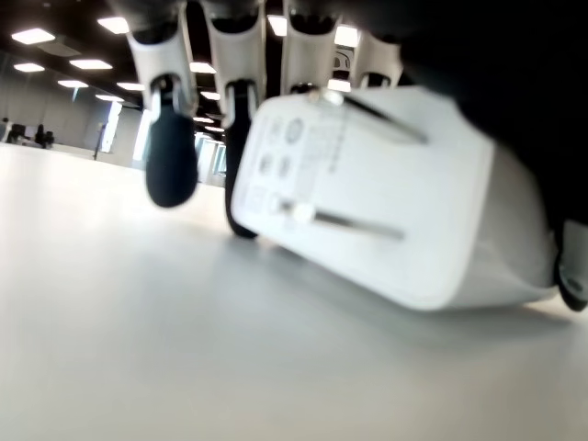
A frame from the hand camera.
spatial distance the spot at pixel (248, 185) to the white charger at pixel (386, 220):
4 cm.
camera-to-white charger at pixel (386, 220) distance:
5 cm.
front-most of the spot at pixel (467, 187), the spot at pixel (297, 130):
The spot at pixel (467, 187).
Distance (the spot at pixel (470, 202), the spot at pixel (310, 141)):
3 cm.
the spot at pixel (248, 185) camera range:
8 cm.
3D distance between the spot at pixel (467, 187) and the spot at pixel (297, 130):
4 cm.
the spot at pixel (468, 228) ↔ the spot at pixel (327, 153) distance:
3 cm.
